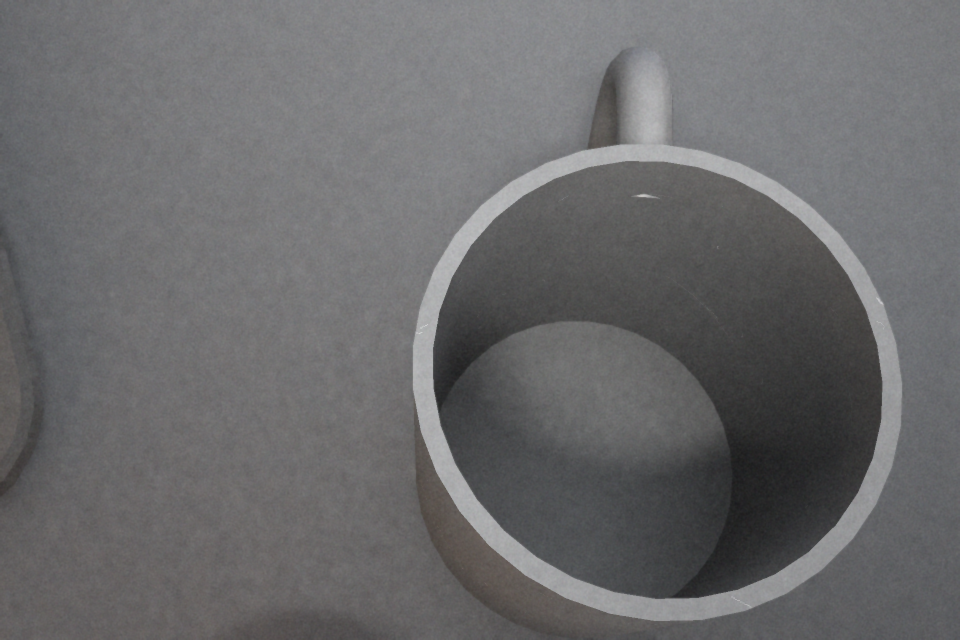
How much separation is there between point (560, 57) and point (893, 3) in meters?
0.09

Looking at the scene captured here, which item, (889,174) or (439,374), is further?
(889,174)

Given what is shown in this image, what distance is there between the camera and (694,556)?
237 millimetres

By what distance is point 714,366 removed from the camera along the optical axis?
236 mm

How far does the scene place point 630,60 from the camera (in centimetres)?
19.6

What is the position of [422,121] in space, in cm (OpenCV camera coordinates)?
(-1.4, -5.0, 27.1)

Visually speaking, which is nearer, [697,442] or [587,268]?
[587,268]

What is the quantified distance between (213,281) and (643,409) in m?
0.10

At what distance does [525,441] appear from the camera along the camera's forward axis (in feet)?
0.80

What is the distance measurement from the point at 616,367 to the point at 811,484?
7.1 cm

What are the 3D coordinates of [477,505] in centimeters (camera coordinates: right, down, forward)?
(0.0, 2.6, 15.5)

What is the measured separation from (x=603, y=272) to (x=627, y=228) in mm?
23

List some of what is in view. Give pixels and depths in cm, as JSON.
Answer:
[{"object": "mug", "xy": [647, 384], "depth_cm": 24.8}]

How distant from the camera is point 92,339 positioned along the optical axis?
249mm

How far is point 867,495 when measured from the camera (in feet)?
0.52

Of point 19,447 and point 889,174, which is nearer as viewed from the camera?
point 19,447

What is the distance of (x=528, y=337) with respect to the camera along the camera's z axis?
25.0 cm

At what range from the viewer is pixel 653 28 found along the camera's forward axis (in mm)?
282
